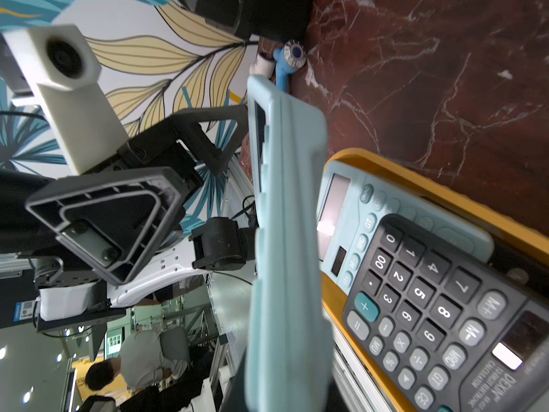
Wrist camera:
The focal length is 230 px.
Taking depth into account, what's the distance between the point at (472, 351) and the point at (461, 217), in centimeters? 7.9 centimeters
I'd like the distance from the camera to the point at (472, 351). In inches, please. 5.4 inches
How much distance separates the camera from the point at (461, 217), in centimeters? 15.5 centimeters
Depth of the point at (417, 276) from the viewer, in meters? 0.162 meters
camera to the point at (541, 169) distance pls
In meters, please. 0.150 meters
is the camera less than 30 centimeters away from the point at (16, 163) nope
